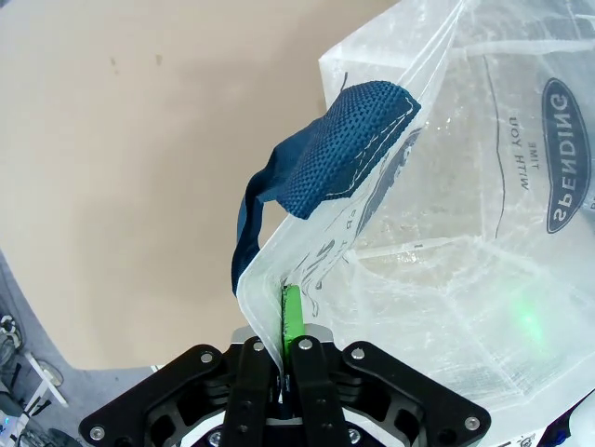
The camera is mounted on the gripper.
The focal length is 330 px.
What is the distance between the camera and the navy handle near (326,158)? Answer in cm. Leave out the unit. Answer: 10.1
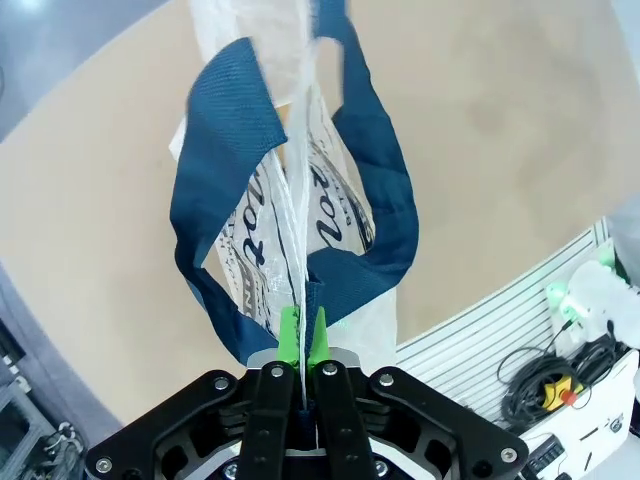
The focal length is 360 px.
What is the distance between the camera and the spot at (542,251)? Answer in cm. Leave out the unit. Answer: 51.7
